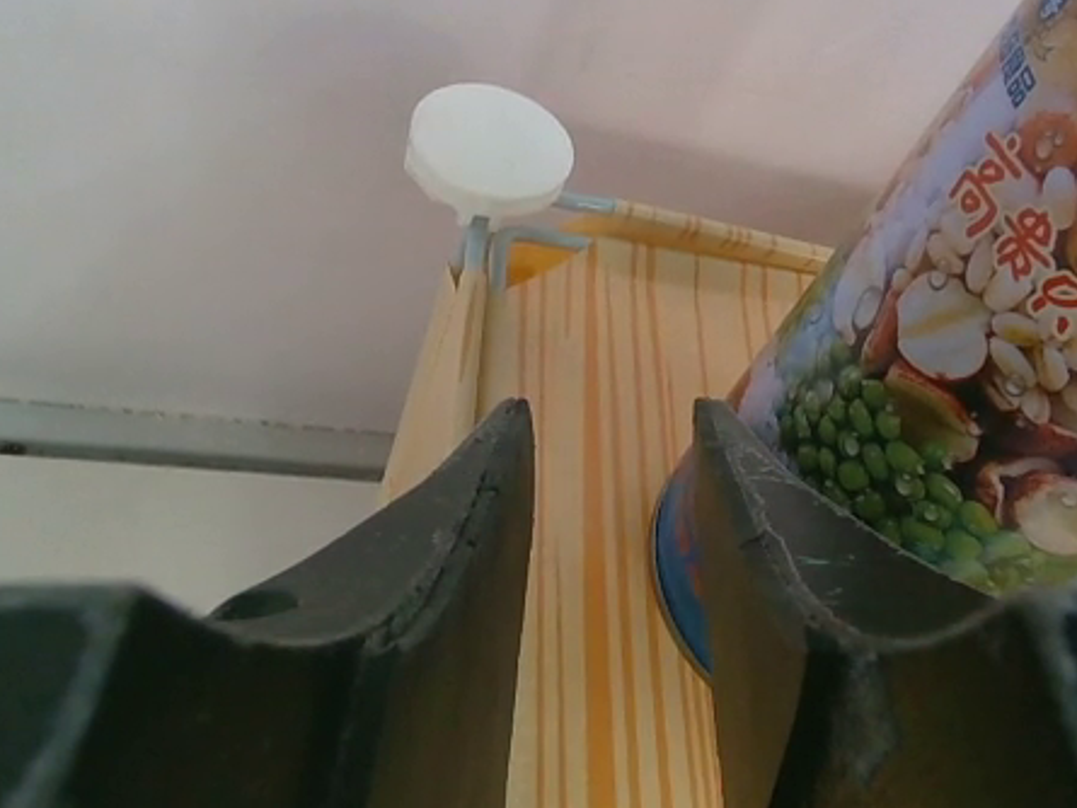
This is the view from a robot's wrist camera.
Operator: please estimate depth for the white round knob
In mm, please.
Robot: 203
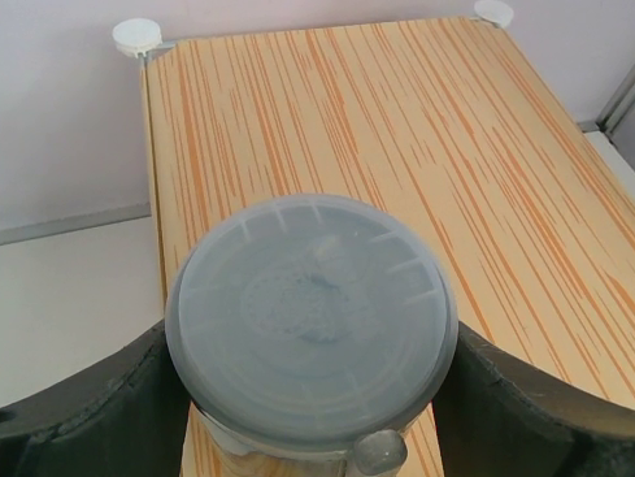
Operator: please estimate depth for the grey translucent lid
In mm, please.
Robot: 109
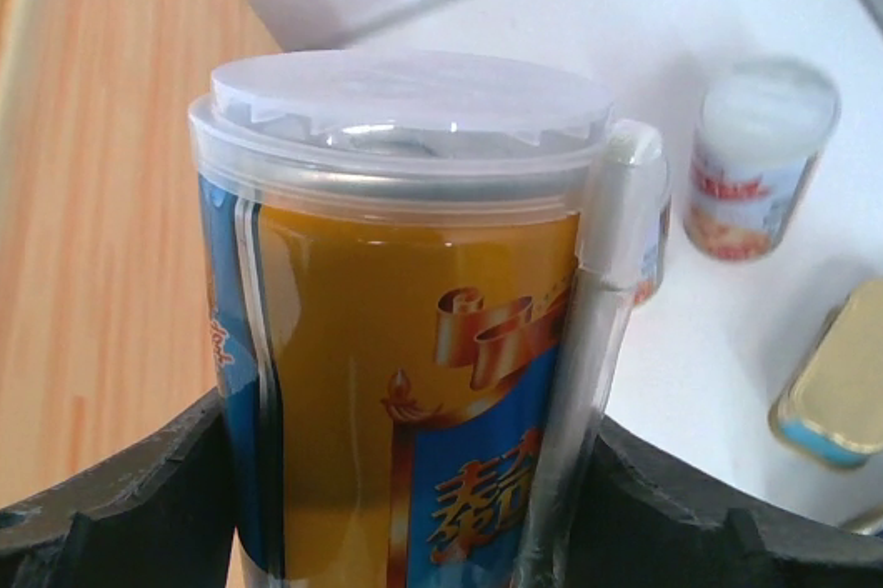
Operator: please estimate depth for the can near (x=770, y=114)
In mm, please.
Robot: 326
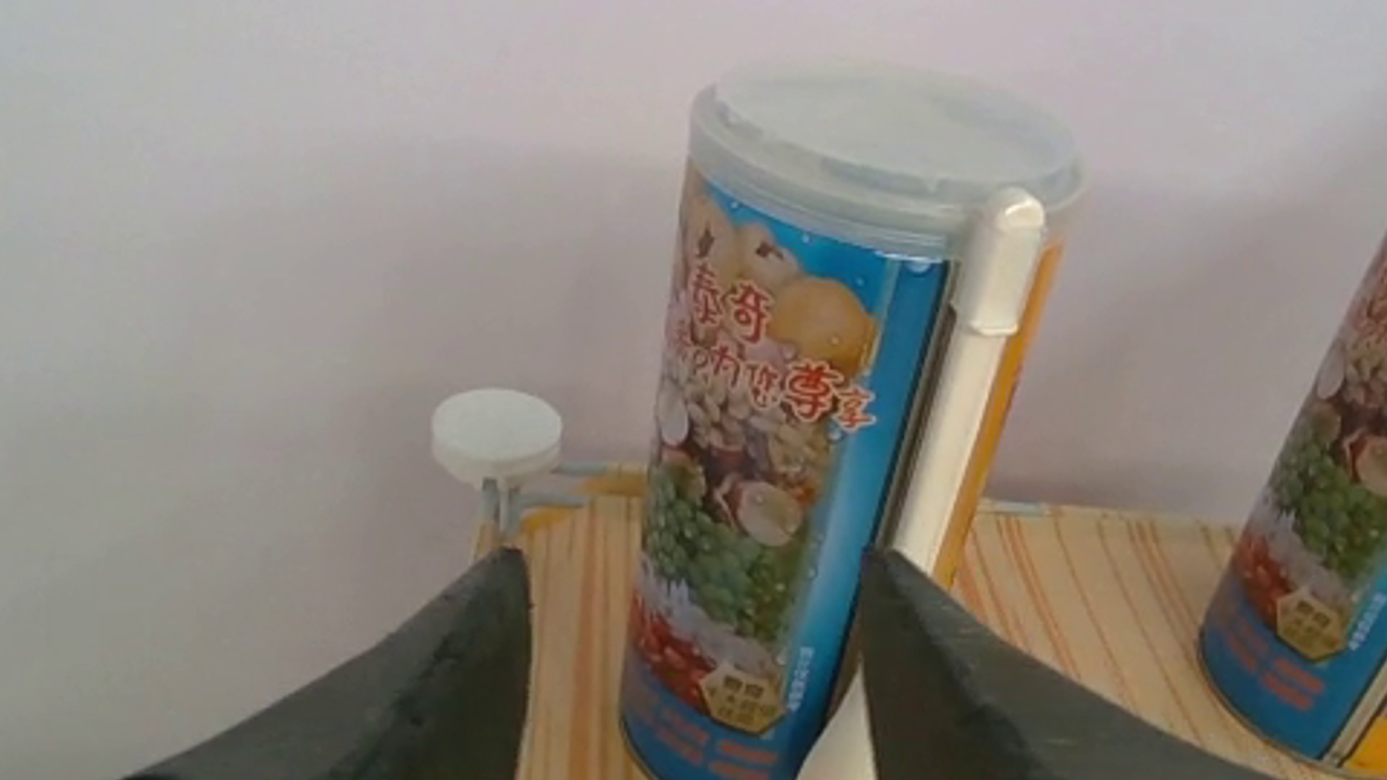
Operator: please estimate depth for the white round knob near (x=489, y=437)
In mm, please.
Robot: 309
